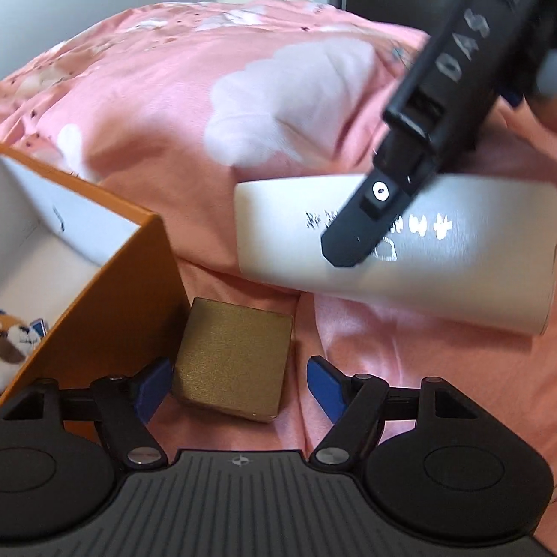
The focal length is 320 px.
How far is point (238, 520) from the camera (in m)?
0.042
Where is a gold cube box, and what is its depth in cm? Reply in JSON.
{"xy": [233, 357], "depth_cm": 15.9}
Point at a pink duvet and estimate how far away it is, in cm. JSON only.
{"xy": [387, 368], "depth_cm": 15.0}
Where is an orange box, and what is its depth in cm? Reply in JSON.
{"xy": [118, 312], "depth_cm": 13.4}
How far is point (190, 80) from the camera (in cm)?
20.8
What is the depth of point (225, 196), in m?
0.193
